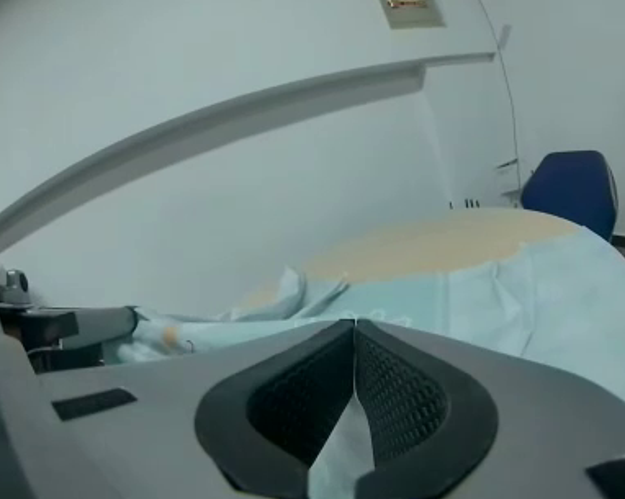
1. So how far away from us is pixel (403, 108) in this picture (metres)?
Roughly 1.180m.
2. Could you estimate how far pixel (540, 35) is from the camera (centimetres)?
Roughly 70.5cm.
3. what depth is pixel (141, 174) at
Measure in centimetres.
Roughly 107.5cm.
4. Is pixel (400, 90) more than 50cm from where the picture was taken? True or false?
True.
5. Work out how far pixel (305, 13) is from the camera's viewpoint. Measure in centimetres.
Roughly 83.8cm.
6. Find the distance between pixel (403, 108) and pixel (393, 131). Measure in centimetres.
Roughly 15.9cm.
